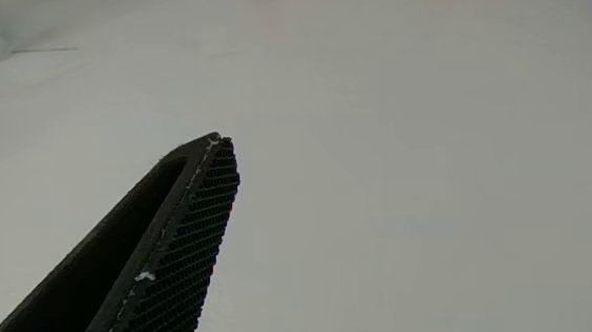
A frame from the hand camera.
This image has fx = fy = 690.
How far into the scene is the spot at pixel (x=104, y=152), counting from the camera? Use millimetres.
Approx. 403 mm

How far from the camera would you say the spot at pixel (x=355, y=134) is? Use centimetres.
Approx. 37.8 cm

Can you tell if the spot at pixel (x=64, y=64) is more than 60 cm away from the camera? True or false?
False

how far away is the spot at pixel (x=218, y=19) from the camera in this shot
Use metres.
Approx. 0.522 m

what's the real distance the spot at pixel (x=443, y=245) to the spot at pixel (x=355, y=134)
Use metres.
Approx. 0.101 m

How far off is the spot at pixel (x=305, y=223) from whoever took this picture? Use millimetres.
Approx. 327 mm

